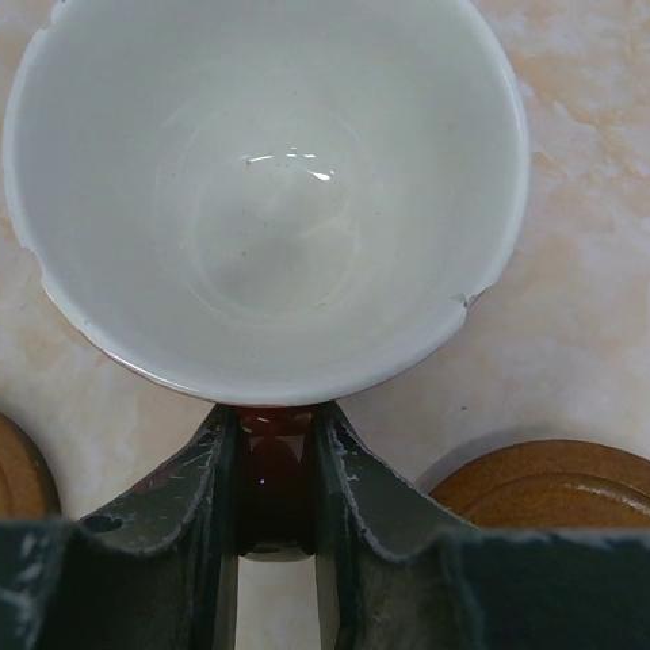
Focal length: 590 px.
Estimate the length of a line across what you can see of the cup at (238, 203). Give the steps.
Physical span ≈ 10.7 cm
Edge pixels: (7, 203), (526, 203)
Span in the image = 526 − 7 = 519 px
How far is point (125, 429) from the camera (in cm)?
20.0
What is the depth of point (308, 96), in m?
0.173
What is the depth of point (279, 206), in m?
0.191
